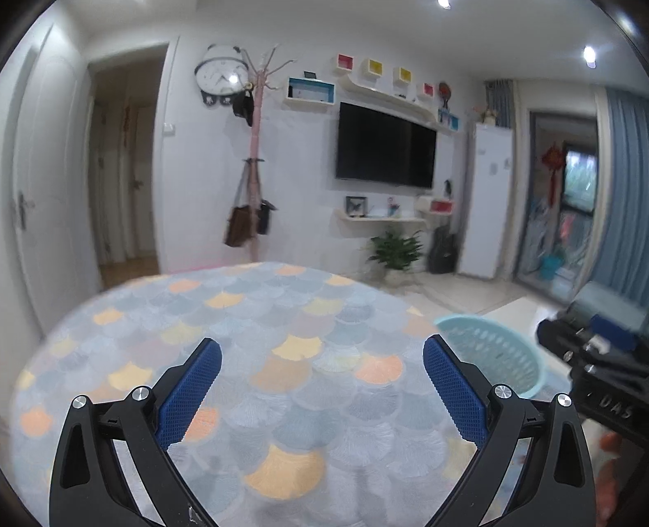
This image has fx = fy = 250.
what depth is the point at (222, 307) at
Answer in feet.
Around 1.1 feet

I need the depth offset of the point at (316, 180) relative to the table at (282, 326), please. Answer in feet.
Around 5.1 feet

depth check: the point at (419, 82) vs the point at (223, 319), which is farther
The point at (419, 82)

